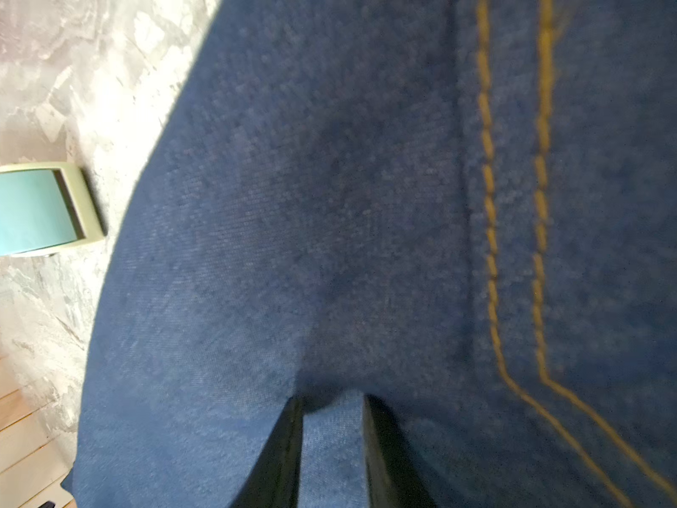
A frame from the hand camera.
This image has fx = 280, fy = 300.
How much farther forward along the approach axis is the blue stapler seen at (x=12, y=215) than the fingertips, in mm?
59 mm more.
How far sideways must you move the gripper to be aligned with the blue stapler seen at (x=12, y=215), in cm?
That's 15 cm to the left.
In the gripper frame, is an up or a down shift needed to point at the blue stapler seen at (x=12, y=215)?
The gripper should go up.
